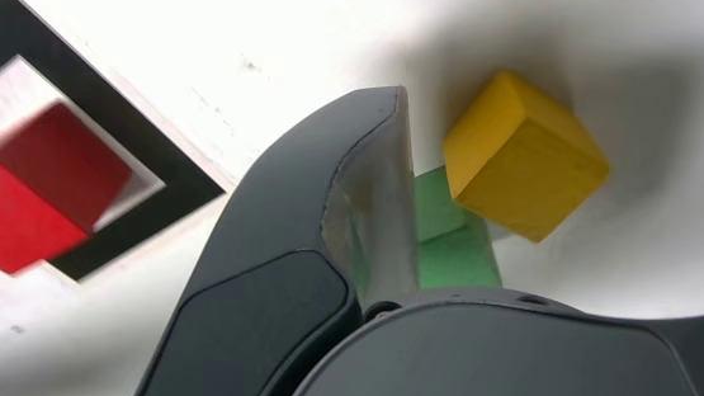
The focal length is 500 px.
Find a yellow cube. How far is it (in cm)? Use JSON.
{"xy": [525, 163], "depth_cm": 16.6}
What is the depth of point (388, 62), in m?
0.187
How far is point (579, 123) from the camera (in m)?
0.196
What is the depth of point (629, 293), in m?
0.262
